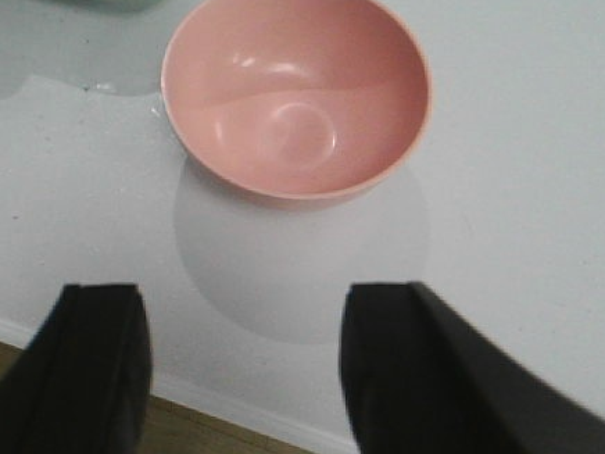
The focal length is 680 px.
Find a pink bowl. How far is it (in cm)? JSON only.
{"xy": [296, 82], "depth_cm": 39.4}
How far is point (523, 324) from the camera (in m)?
0.341
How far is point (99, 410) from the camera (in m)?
0.082
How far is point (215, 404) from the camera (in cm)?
31.9
